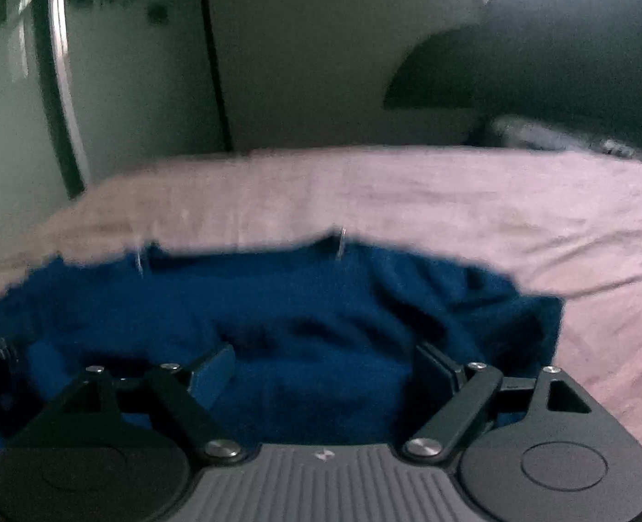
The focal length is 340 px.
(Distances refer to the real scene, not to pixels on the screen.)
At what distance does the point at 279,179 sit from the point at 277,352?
0.337m

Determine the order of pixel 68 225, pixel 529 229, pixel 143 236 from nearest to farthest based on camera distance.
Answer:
pixel 529 229
pixel 143 236
pixel 68 225

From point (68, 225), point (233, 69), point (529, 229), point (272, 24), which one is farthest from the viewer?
point (233, 69)

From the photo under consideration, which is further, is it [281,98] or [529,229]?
[281,98]

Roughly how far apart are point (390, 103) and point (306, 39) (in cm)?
43.7

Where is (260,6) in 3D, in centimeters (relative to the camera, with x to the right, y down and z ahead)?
(-26.0, -107.7, 113.9)

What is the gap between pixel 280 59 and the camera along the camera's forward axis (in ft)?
4.100

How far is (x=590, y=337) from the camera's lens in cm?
15.5

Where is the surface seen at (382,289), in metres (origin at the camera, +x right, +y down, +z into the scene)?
(0.038, 0.017, 0.207)

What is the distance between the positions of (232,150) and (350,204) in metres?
1.351

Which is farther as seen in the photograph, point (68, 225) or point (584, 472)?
point (68, 225)

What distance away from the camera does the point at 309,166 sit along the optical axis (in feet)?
1.647

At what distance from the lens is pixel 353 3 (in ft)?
3.453

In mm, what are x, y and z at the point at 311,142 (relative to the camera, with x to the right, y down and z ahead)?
(-41, -507, 1409)

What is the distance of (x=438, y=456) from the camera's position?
5.2 centimetres

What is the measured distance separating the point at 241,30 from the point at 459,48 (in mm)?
904

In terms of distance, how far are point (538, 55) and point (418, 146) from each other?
2.092 feet

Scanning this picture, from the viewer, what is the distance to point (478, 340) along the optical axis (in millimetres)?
144

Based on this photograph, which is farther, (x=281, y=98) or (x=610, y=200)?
(x=281, y=98)

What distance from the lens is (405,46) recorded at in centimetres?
109.0

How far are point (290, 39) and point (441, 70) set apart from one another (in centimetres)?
61.7

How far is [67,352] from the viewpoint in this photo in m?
0.154

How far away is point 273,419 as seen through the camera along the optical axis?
138mm
